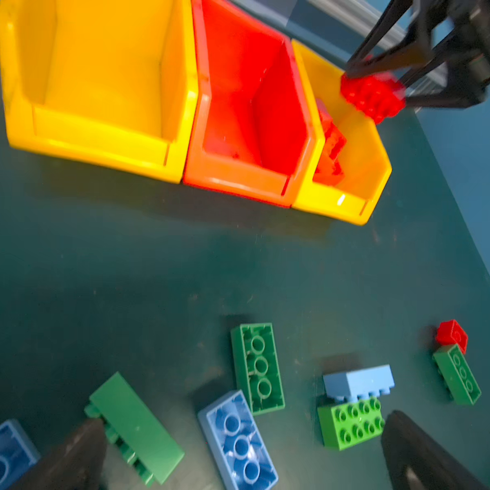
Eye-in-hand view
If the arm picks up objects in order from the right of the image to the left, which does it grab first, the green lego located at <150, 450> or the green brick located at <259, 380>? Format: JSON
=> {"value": "the green brick"}
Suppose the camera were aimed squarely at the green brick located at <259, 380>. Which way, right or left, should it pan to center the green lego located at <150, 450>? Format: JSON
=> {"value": "left"}
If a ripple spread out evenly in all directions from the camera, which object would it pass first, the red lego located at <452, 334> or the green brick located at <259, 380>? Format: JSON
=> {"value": "the green brick"}
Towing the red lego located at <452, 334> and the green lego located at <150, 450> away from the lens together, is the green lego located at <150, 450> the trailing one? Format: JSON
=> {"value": "yes"}
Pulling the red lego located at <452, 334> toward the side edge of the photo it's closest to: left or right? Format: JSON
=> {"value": "right"}
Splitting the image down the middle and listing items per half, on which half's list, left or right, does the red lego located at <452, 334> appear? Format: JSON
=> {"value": "right"}
